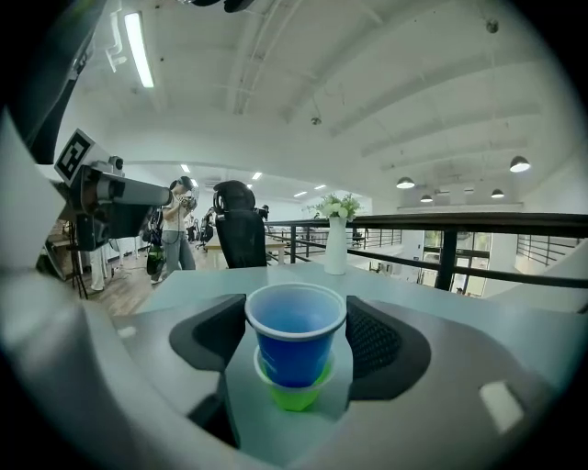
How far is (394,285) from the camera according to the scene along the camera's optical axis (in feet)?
1.371

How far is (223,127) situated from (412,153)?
5.310 m

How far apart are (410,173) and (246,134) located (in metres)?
5.494

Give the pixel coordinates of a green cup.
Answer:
[295, 397]

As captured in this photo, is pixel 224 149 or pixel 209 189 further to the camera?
pixel 209 189

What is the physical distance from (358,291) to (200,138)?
3623 millimetres

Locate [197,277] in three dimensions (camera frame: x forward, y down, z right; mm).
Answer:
(453, 178, -368)

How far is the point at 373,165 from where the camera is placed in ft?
14.711

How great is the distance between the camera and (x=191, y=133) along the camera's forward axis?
2176mm

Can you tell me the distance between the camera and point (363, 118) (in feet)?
8.705

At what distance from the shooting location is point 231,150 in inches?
105.91

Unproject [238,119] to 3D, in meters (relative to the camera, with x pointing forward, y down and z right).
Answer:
(2.520, -2.503, -1.272)

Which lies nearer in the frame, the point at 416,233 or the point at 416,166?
the point at 416,166

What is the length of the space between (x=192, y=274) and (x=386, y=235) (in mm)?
6587

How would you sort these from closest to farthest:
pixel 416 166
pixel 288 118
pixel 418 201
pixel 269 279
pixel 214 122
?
1. pixel 269 279
2. pixel 214 122
3. pixel 288 118
4. pixel 416 166
5. pixel 418 201

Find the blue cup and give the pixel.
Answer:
[297,341]

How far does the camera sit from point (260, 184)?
605.4 cm

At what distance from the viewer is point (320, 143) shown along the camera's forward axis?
11.573 ft

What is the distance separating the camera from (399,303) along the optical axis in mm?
300
